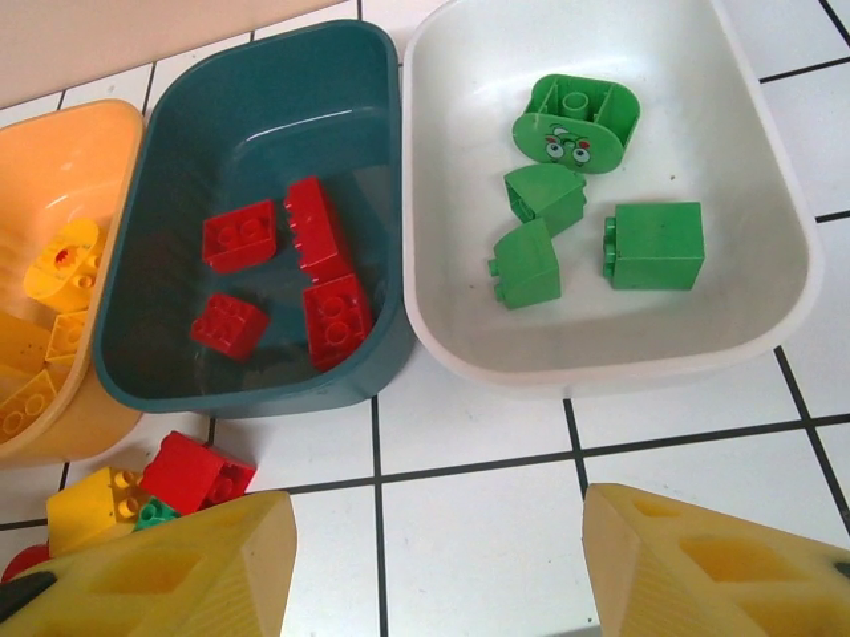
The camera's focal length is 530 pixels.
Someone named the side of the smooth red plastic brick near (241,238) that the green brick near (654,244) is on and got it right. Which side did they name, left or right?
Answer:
right
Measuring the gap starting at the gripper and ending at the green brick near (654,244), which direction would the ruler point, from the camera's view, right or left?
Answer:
right
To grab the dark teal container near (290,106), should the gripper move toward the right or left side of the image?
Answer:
left
